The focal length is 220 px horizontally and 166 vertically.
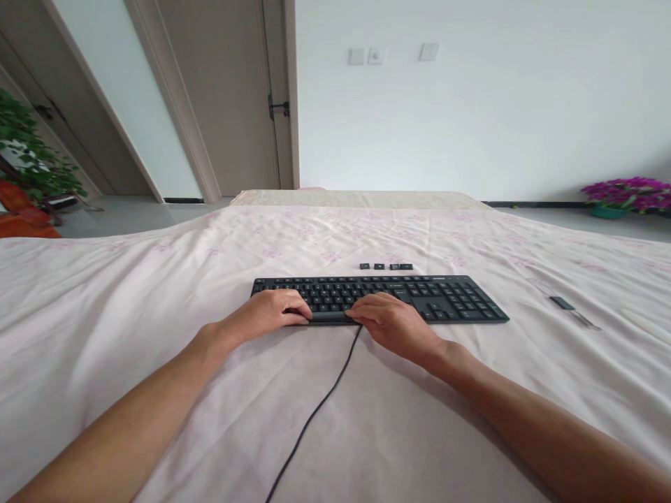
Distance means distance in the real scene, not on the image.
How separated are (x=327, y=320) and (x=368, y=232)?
385 mm

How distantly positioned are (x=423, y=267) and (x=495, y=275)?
0.146m

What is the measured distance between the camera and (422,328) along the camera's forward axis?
30.1 cm

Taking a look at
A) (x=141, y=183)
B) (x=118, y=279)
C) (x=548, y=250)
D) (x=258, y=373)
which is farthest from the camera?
(x=141, y=183)

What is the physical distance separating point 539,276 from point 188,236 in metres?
0.871

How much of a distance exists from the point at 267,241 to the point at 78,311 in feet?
1.343

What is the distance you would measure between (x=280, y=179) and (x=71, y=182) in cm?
173.2

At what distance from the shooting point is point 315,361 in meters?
0.310

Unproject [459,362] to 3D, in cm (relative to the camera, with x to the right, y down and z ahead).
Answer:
(13.6, 16.5, 27.3)

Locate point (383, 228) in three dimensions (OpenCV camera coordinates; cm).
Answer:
(14.1, -9.6, 69.8)

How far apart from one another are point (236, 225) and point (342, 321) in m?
0.504

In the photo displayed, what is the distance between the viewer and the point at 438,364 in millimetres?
275

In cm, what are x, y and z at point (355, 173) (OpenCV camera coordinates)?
(15.4, -89.6, 190.2)

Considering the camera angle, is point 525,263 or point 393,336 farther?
point 525,263

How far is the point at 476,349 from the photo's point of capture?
0.362m

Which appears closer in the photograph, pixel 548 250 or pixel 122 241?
pixel 122 241

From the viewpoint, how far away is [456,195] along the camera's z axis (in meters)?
1.021

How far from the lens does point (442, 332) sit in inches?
15.10

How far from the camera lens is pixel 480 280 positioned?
0.512m

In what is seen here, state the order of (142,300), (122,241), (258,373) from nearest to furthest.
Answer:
(258,373) → (142,300) → (122,241)

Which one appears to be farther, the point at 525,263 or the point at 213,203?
the point at 213,203

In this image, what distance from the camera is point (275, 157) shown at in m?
1.798

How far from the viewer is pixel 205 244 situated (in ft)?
1.782
